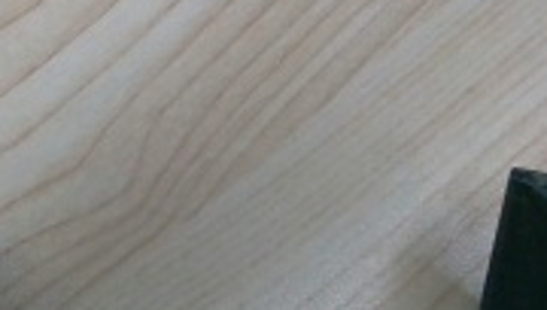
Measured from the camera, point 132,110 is 4.4 inches away.
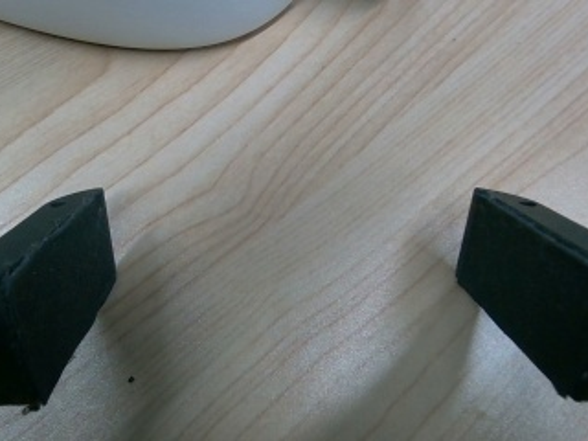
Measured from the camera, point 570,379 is 2.6 inches away.
